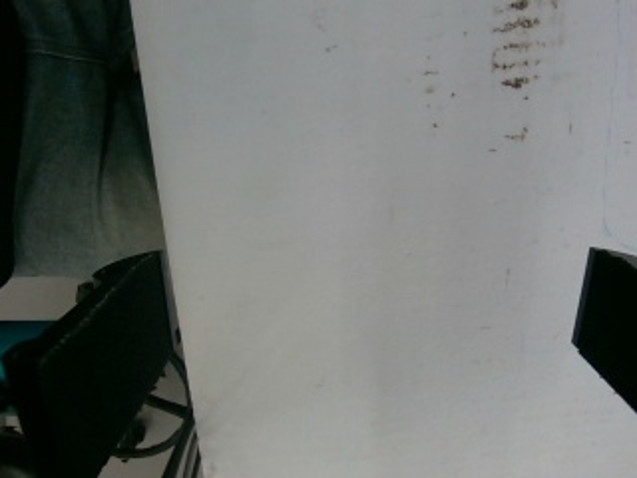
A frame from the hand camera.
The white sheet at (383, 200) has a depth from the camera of 288 mm.
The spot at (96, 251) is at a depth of 415 mm.
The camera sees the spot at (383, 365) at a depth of 318 mm.
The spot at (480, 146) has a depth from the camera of 278 mm.
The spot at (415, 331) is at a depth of 310 mm.
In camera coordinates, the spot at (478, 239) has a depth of 293 mm.
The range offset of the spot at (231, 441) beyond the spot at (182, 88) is 63 mm.
